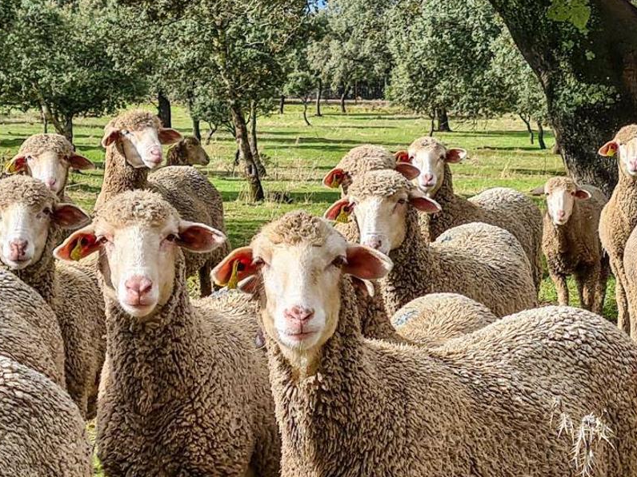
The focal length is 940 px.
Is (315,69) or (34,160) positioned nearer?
(34,160)

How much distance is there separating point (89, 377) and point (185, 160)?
9.06 meters

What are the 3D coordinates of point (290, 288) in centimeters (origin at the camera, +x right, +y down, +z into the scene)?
(-11, 19, 355)

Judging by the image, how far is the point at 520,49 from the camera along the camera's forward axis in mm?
11424

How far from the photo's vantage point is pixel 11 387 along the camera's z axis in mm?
3831

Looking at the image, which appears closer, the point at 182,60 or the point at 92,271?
the point at 92,271

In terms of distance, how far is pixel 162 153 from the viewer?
29.6 feet

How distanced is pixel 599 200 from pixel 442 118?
3797 cm

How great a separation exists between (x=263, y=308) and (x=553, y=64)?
7.99m

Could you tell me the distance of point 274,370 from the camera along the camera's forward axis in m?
3.79

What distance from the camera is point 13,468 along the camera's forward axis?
3.52 m

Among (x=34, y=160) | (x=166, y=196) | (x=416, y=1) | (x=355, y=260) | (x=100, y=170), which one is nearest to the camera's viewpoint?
(x=355, y=260)

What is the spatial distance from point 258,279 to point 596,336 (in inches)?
64.6

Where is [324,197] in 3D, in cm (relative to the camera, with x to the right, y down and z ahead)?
(13, -85, 1971)

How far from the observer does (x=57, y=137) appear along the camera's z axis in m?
8.65

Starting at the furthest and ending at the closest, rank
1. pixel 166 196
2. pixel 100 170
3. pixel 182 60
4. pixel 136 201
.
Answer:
pixel 100 170
pixel 182 60
pixel 166 196
pixel 136 201

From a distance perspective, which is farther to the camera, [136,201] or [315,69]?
[315,69]

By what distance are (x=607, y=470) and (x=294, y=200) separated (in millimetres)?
15278

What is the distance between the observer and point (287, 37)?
14.5 metres

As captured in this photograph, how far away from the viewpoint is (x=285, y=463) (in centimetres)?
383

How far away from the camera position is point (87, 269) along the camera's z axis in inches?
281

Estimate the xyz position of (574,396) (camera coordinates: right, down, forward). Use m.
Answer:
(1.13, 0.70, 4.13)

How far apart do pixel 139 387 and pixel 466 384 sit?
1585 mm
